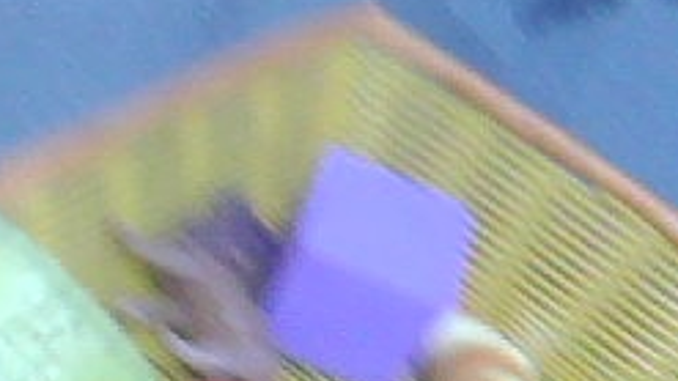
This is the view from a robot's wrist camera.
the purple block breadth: 66 millimeters
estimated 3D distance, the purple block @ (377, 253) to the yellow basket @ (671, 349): 131 millimeters
